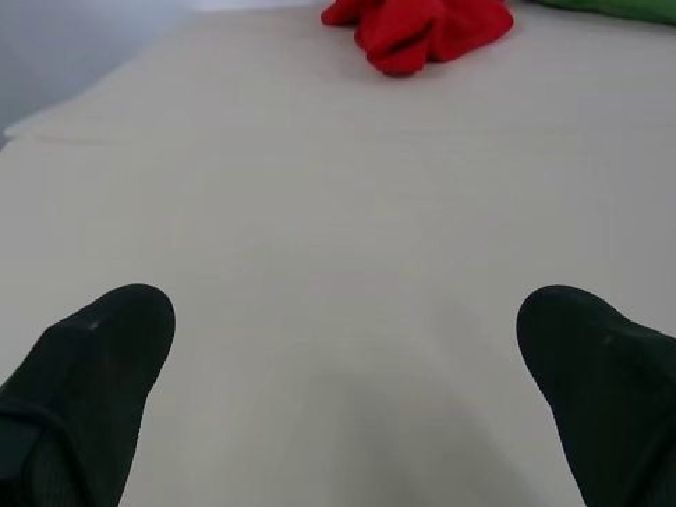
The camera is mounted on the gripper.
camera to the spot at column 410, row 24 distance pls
420 millimetres from the camera.
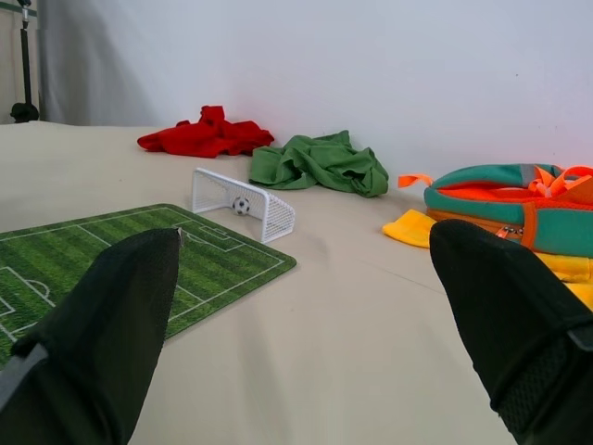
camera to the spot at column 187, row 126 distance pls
767 millimetres from the camera.
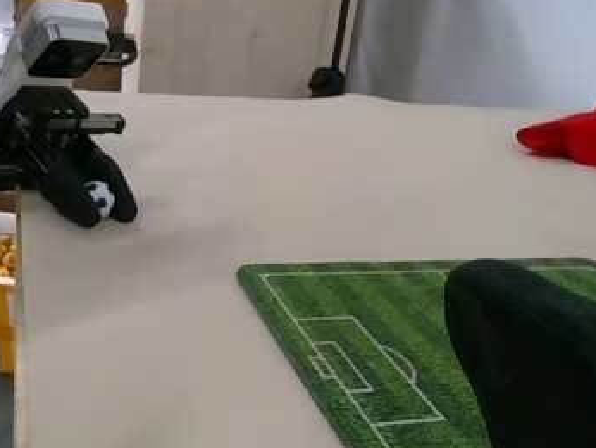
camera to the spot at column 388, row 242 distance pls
430 millimetres from the camera.
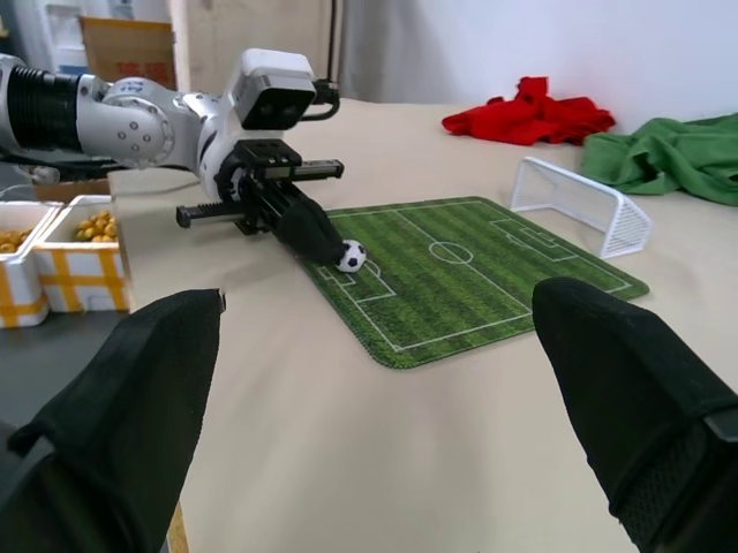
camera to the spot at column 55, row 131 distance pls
311 millimetres from the camera.
